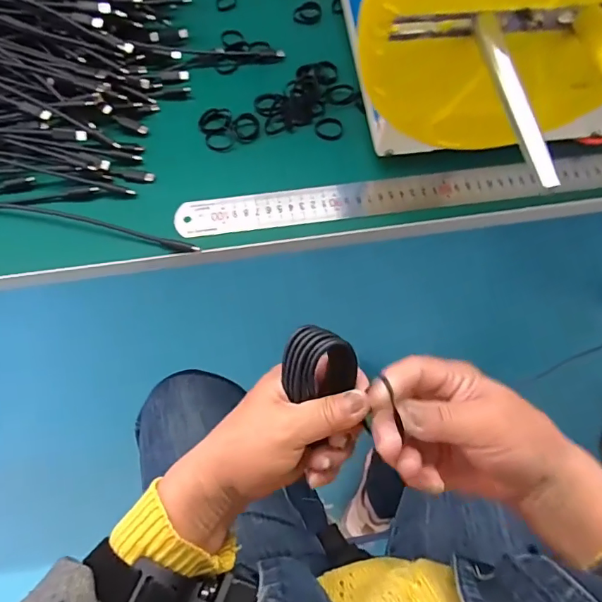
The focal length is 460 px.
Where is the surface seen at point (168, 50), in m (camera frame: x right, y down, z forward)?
(-0.141, -0.266, 0.493)

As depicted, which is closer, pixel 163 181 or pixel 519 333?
pixel 163 181

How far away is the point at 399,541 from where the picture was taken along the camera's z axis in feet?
1.621

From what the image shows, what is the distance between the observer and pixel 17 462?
1578 millimetres

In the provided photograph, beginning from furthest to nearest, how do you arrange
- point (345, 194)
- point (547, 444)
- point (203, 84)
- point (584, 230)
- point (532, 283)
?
point (532, 283) > point (584, 230) > point (203, 84) > point (345, 194) > point (547, 444)

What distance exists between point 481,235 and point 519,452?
4.243 feet

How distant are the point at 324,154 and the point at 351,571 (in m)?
0.350

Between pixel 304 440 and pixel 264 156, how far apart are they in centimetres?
29.5

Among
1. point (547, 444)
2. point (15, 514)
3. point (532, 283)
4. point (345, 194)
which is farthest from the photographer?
point (15, 514)

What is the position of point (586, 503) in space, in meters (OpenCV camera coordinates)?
(0.160, 0.113, 0.260)

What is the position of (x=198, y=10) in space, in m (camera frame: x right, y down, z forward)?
(-0.119, -0.338, 0.540)

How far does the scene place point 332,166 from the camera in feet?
1.451

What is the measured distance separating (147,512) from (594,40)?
1.169 ft

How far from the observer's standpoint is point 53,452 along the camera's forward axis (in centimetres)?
163.9

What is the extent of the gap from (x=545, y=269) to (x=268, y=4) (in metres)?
1.113

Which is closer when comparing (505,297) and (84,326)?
(505,297)

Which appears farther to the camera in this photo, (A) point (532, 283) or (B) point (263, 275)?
(B) point (263, 275)

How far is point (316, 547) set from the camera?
1.545 feet

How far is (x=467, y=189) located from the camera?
0.418 meters

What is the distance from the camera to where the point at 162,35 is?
49.7 centimetres

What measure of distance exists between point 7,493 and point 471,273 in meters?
1.688

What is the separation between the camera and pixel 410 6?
0.252m

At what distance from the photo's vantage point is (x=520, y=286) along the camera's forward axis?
139.8cm
